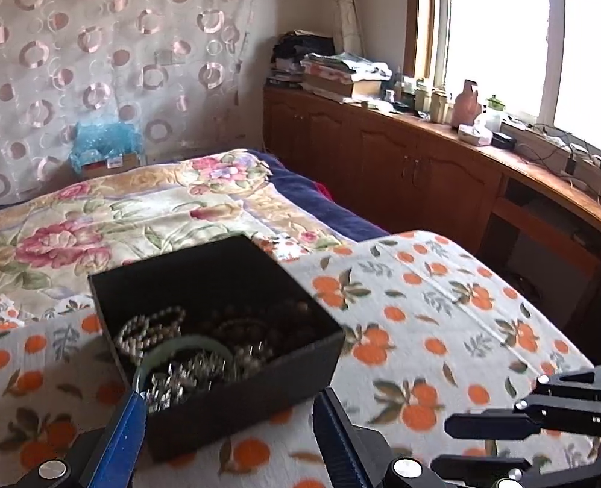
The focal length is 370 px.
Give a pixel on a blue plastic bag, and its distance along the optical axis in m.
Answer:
[104, 141], 1.690 m

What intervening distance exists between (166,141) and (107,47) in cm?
64.3

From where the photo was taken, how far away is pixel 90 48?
1.475 metres

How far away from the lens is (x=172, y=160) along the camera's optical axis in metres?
1.981

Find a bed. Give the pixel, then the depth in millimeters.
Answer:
[170,208], 1081 millimeters

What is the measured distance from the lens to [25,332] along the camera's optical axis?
0.234m

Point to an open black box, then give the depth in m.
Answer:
[231, 412], 0.184 m

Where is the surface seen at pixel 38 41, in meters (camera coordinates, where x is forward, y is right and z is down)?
(1.278, -1.178, -1.073)

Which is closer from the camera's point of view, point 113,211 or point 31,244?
point 31,244

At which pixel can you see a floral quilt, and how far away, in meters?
(86, 232), 0.922 meters

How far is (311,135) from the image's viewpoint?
6.402ft

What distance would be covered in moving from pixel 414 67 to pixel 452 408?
1.935 metres

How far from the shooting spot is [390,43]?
182.2 cm

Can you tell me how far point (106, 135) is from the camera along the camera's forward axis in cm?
170.0

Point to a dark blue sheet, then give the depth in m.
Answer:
(327, 208), 1.176 m

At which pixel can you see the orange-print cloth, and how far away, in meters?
(412, 316), 0.322 meters

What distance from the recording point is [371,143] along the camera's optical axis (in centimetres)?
163.6

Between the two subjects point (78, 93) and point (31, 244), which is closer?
point (31, 244)

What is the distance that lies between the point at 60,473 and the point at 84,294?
748 millimetres

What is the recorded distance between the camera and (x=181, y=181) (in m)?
1.248

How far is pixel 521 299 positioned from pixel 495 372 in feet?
0.473

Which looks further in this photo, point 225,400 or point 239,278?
point 239,278

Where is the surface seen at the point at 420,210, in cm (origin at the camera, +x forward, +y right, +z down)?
(150.3, 50.5, -15.0)
